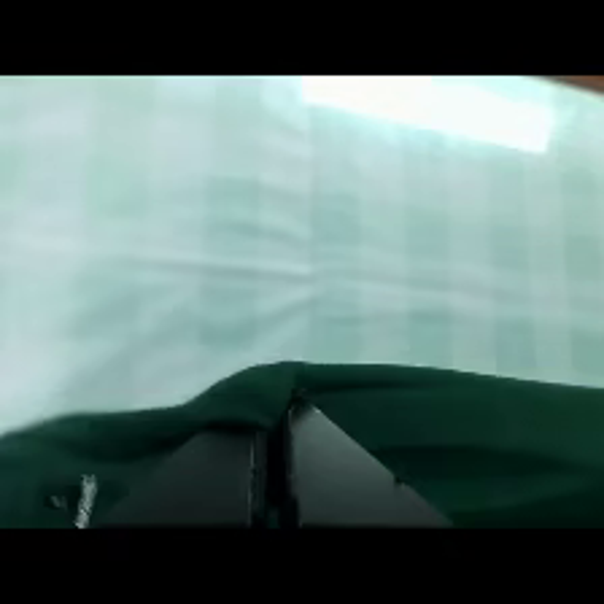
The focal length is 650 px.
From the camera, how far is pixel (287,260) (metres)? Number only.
0.444
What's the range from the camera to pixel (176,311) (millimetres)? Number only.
409
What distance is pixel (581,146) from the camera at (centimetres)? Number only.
55.7
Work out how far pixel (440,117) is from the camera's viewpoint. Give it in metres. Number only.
0.512
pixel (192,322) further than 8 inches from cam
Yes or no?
yes
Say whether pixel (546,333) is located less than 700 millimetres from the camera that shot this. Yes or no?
yes
